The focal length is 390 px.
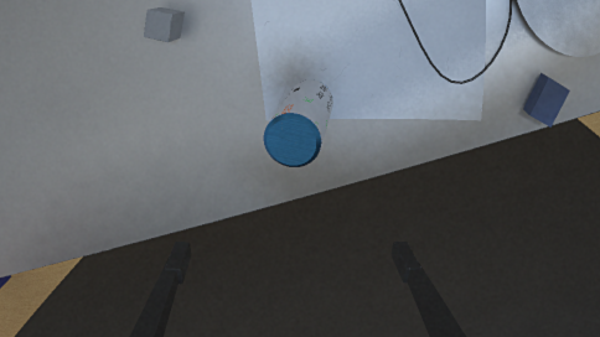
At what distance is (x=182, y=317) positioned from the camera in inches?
33.13

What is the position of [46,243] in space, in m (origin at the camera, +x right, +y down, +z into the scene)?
(-0.531, 0.153, 0.684)

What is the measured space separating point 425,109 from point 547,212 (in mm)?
438

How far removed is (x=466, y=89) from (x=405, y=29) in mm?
101

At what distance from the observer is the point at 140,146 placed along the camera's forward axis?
53.5 centimetres

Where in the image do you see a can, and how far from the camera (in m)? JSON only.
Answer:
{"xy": [299, 124], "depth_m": 0.337}

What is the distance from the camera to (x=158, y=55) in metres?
0.468

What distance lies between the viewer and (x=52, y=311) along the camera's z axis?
1.122 meters

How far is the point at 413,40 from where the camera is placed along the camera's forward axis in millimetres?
411

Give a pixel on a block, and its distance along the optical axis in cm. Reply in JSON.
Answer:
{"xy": [164, 24], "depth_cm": 41.3}

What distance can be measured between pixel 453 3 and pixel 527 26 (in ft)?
0.309

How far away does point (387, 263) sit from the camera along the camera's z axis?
2.465ft

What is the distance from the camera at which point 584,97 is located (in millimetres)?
395

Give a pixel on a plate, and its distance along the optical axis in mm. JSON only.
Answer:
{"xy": [574, 6], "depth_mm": 349}

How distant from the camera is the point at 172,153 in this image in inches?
20.90

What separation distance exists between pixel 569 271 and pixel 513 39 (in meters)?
0.395

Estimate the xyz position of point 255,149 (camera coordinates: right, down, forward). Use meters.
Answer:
(-0.057, -0.025, 0.507)
